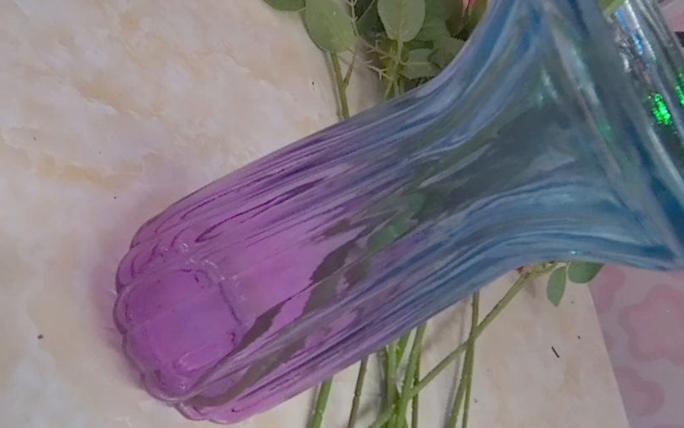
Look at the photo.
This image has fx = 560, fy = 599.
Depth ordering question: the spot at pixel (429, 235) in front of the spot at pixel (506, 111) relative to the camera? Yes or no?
no
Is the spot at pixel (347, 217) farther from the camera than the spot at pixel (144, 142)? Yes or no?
no
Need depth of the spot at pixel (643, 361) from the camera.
Seen from the camera, the spot at pixel (643, 361) lies at a depth of 30.1 inches.
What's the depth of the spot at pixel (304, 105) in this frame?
The spot at pixel (304, 105) appears at a camera distance of 17.8 inches.
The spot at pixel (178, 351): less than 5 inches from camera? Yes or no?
no
